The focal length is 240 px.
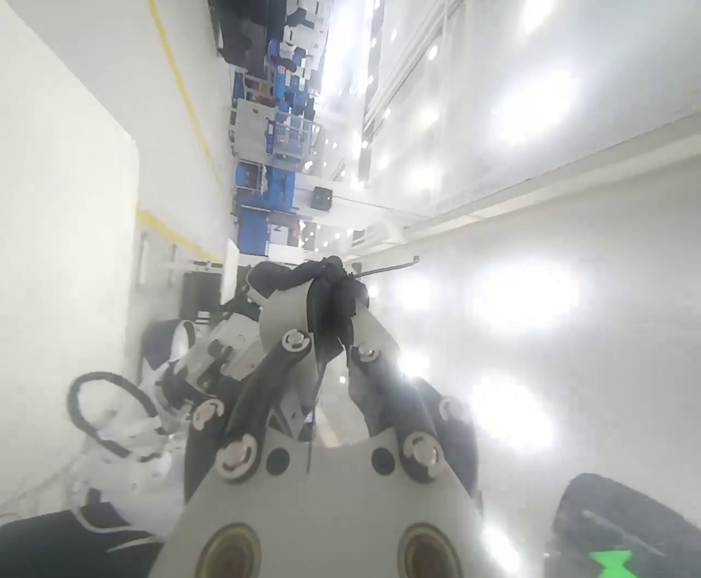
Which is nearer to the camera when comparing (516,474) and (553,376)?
(553,376)

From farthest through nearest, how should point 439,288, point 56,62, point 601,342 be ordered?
1. point 439,288
2. point 601,342
3. point 56,62

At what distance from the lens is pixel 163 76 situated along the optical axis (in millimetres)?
2134

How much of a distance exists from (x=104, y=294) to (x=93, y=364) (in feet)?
0.454

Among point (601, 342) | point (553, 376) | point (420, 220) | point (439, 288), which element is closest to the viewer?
point (601, 342)

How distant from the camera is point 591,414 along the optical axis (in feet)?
7.074

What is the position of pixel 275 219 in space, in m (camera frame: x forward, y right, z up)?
(6.041, -1.522, 1.689)

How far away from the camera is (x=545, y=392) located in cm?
250.9

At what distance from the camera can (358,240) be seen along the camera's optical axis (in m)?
6.615

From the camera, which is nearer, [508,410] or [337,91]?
[508,410]

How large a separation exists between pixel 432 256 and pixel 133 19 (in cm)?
426.0

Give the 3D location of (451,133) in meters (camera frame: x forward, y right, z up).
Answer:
(3.811, 1.788, 2.405)

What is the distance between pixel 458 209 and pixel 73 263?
4.049 metres

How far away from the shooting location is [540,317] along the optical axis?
2.539 m

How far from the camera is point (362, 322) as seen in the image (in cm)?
10.7

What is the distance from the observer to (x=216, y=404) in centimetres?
7.3

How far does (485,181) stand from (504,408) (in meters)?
2.869

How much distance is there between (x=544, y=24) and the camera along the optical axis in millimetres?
2542

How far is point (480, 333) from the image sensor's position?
10.624ft

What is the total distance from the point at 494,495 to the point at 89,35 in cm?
528.0

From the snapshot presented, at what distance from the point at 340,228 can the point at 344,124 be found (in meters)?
2.545

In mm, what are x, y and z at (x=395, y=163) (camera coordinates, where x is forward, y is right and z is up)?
(5371, 1279, 2717)

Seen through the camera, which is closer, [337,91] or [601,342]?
[601,342]
